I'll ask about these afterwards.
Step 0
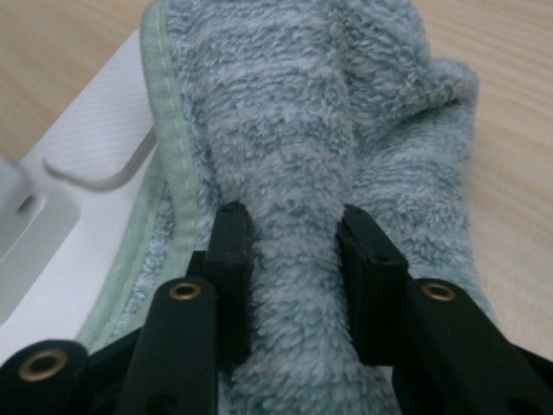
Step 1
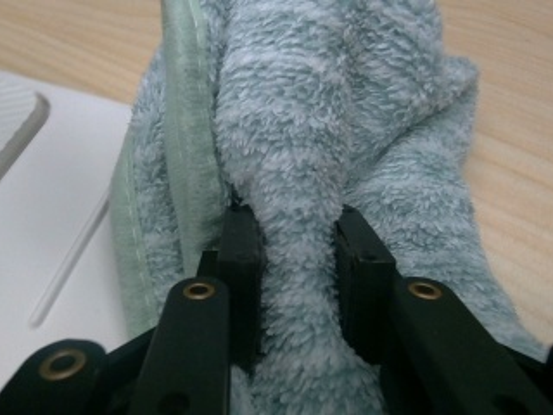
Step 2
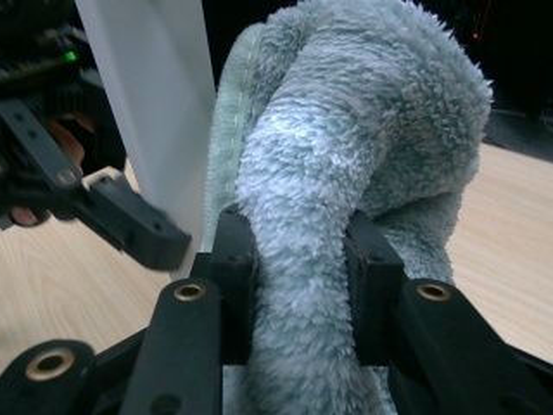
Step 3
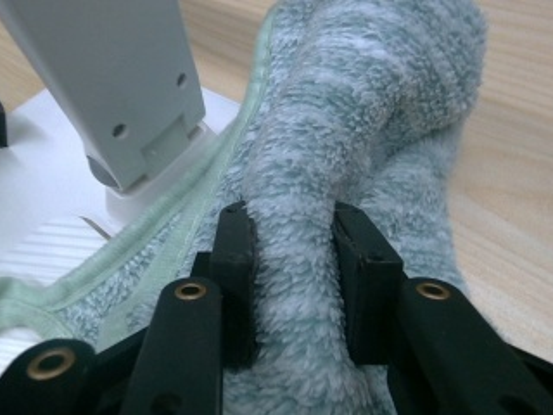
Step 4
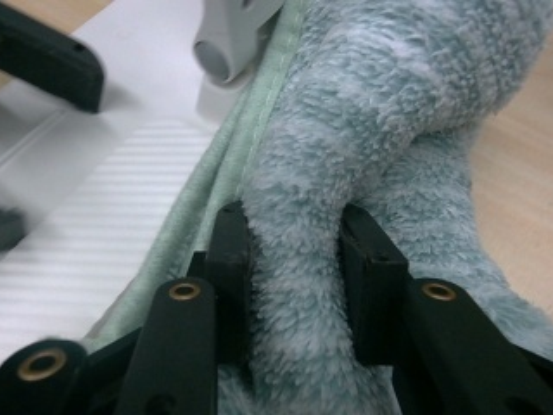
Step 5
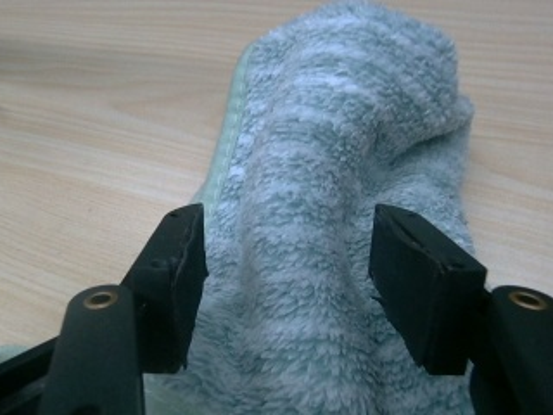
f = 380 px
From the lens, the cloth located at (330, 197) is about 9.6 cm away.
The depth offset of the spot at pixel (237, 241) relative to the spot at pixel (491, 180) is -5.8 cm.
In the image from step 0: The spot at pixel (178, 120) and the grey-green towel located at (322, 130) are 4.3 cm apart.
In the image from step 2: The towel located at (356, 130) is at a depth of 9.1 cm.
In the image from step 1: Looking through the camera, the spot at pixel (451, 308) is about 6.5 cm away.
